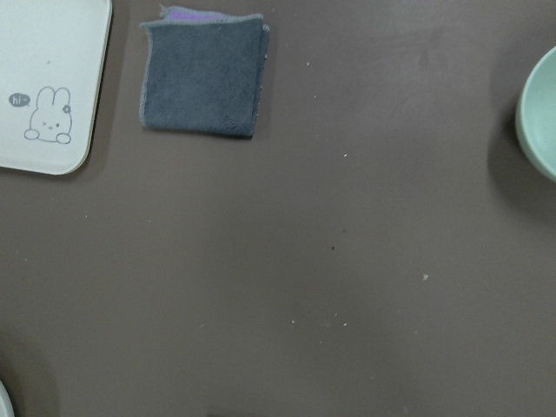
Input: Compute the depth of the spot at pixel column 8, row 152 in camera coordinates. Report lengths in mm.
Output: 458mm.
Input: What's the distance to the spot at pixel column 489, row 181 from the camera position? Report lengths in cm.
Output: 37.0cm.
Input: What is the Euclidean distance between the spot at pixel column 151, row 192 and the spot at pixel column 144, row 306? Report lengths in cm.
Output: 12.0cm.
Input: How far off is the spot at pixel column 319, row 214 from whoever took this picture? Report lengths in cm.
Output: 39.5cm.
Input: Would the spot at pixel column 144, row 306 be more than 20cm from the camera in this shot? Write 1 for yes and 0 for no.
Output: 1
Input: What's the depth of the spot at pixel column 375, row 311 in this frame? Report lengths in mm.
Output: 381mm.
